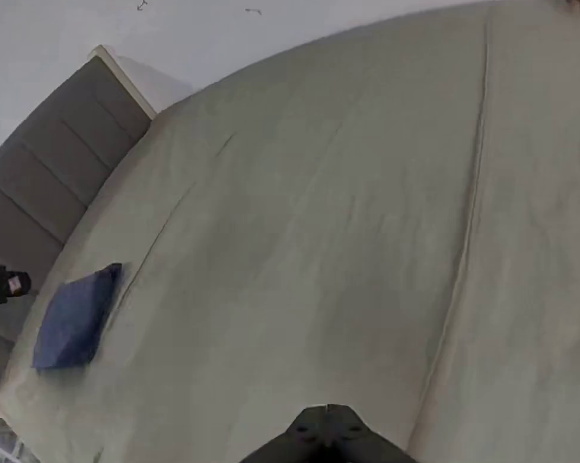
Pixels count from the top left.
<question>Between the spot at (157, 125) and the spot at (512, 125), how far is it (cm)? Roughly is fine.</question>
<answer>111 cm</answer>
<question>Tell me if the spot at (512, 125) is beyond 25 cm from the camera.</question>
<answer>yes</answer>
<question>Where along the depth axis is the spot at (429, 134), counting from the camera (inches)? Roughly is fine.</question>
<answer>17 in</answer>
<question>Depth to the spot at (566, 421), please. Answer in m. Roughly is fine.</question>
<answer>0.16 m</answer>
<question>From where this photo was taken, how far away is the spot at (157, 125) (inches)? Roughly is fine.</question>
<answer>45 in</answer>
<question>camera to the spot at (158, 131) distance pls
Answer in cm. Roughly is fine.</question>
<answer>106 cm</answer>
